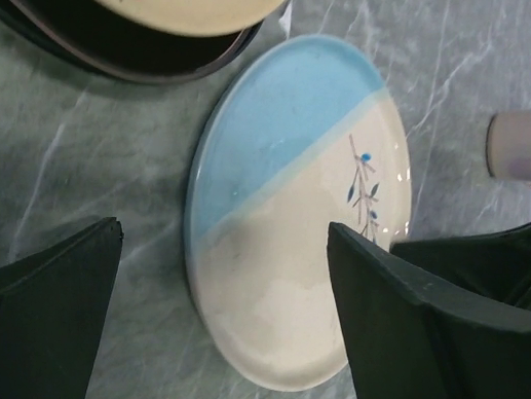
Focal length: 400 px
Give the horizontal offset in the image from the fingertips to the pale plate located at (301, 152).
4.1 centimeters right.
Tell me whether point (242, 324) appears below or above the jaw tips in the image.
Below.
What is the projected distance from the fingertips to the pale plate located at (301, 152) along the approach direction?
8.3 centimeters.
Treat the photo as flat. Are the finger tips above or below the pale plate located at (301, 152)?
Below.
